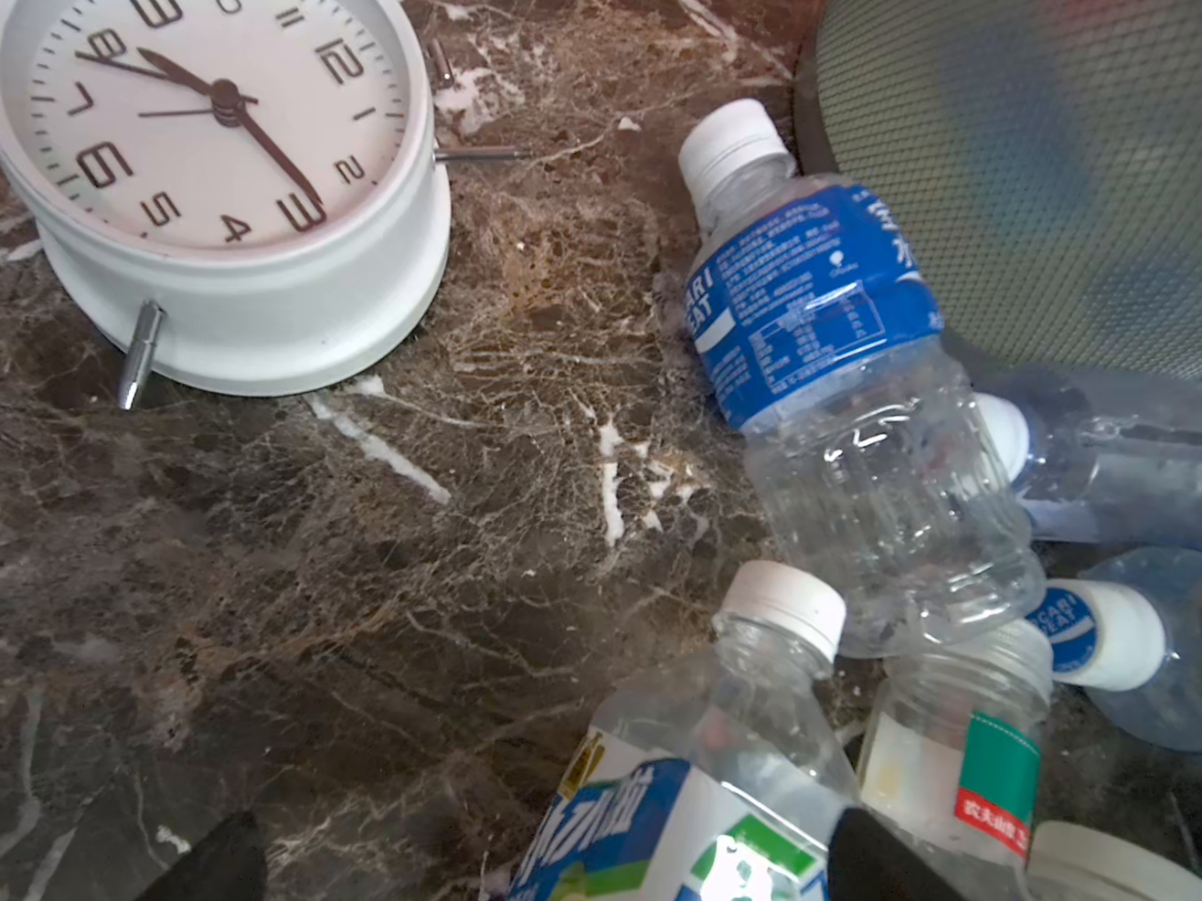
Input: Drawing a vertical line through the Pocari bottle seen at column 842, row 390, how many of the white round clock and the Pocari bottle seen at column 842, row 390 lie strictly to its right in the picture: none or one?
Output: none
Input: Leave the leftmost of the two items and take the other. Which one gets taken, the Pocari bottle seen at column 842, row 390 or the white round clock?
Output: the Pocari bottle
